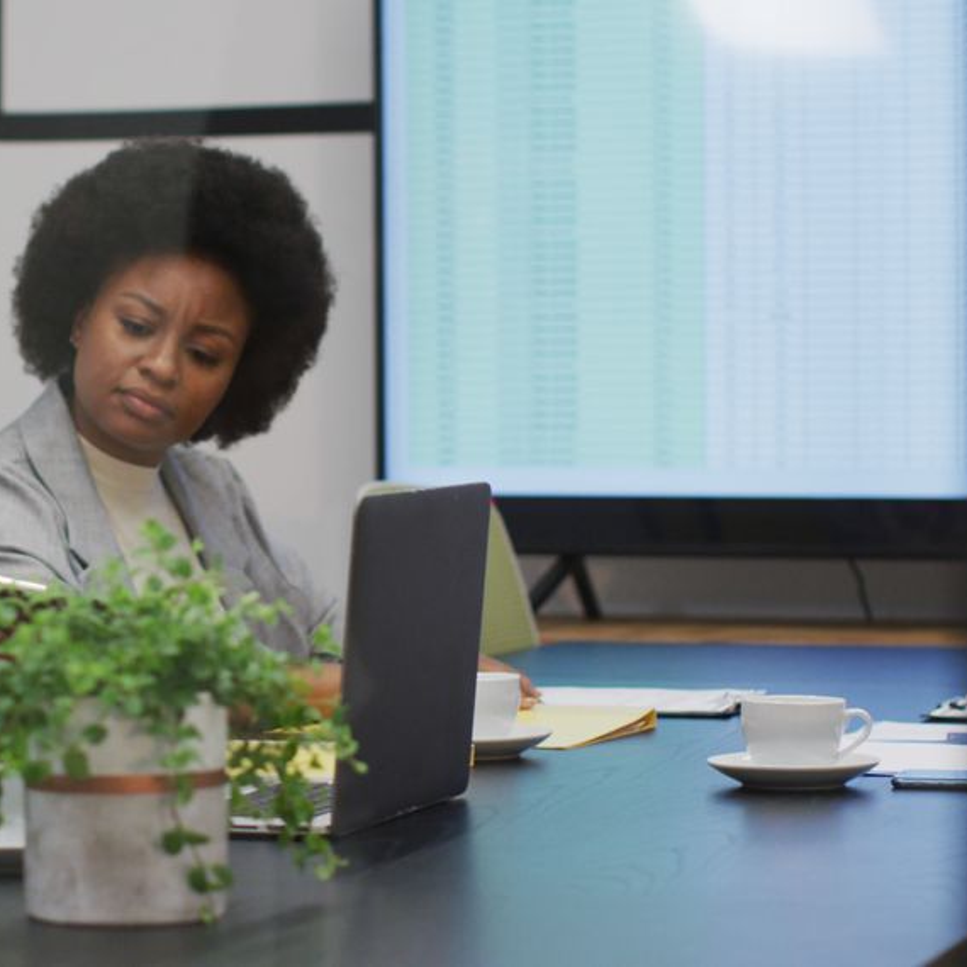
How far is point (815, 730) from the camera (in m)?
3.769
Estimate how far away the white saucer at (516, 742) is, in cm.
391.4
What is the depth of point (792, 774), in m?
3.720
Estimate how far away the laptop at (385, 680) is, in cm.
348.3
